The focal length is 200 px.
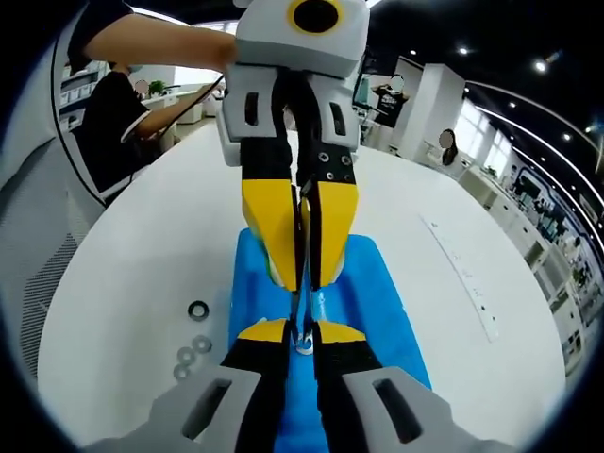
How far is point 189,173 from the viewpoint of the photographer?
0.31m

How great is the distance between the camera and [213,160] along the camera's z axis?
0.36 m

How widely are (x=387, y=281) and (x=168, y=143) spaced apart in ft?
3.15

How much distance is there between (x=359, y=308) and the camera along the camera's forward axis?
0.17m

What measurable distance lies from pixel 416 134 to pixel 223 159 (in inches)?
153.71

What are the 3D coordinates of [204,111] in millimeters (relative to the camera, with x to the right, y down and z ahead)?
(-2185, -2606, 3393)

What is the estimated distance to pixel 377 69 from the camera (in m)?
1.24

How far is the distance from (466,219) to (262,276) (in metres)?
0.58

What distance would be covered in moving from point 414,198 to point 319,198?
1.437ft

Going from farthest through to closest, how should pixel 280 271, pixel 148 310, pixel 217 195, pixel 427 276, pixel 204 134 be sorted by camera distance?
pixel 204 134 > pixel 217 195 > pixel 427 276 > pixel 148 310 > pixel 280 271

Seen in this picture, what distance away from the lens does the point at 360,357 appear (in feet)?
0.22

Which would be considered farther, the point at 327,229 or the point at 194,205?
the point at 194,205

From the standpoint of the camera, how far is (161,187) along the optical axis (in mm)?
263

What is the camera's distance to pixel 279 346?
7.6 centimetres

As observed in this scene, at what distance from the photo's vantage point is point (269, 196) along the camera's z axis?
0.08 m

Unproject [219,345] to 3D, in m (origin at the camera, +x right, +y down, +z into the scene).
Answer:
(-0.067, 0.091, 0.128)

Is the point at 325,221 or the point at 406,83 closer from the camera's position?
the point at 325,221

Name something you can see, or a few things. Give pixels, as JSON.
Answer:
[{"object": "tweezers", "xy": [302, 284]}]
